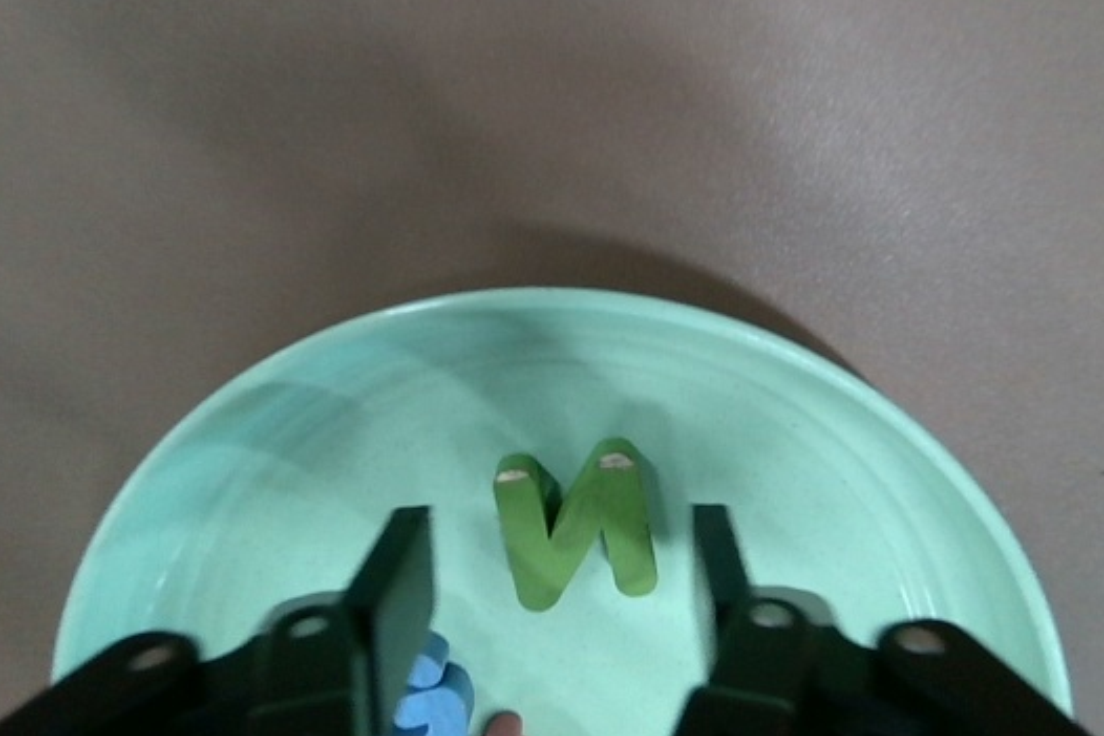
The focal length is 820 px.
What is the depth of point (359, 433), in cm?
16.5
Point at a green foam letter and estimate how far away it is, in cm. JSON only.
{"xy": [550, 533], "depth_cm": 16.4}
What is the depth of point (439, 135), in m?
0.16
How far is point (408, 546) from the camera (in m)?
0.14
